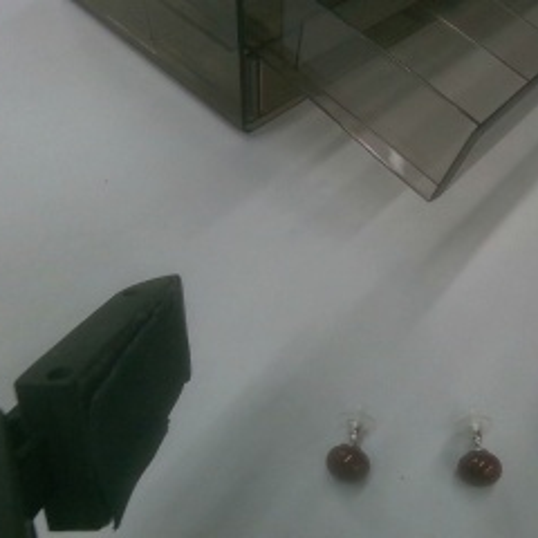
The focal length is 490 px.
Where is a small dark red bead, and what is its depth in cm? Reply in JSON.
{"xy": [348, 462], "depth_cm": 12.5}
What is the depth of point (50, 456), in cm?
6.1
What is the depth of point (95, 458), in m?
0.062
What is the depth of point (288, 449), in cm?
13.0
